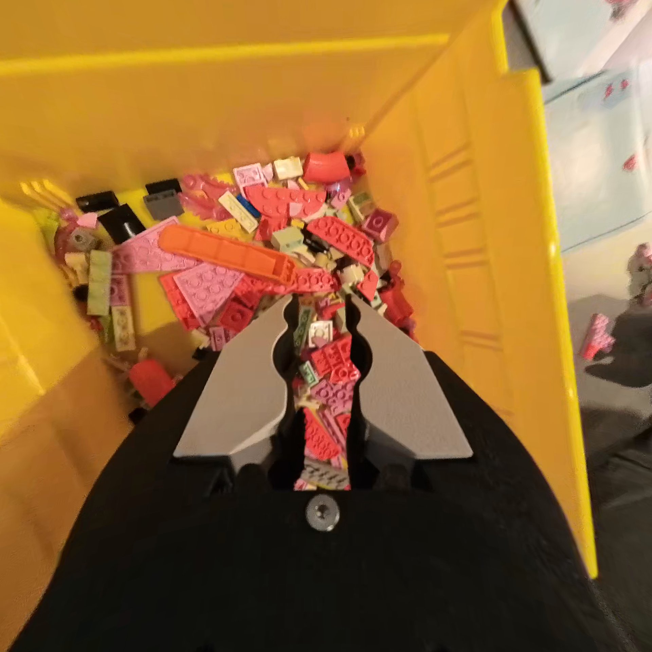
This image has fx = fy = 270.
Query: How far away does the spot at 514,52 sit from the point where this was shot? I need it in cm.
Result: 21.5 centimetres
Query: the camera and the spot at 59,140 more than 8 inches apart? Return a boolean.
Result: false
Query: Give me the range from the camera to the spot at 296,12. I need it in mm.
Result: 84 millimetres
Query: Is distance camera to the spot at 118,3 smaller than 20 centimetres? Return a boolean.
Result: true
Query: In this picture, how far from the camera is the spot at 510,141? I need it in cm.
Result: 10.8 centimetres
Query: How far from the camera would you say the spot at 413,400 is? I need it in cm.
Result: 7.7 centimetres
